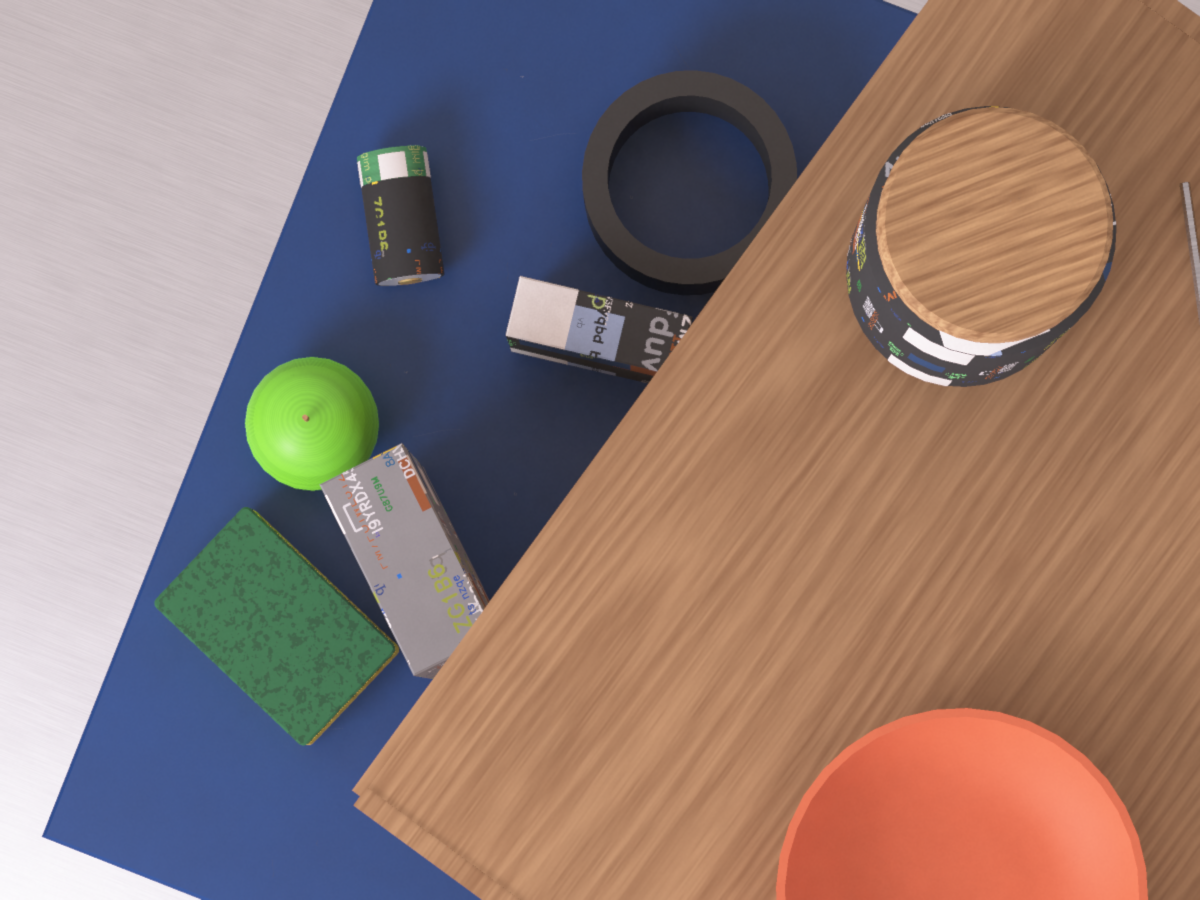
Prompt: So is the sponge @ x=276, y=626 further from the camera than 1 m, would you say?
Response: yep

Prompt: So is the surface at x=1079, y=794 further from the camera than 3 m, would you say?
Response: nope

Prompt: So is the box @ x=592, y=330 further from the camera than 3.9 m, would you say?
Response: nope

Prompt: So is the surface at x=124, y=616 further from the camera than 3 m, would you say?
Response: nope

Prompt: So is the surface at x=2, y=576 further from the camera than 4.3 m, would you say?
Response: nope

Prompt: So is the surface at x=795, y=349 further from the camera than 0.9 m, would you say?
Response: yep

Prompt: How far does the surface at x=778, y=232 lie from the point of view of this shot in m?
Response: approximately 1.36 m

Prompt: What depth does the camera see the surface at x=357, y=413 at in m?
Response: approximately 1.77 m

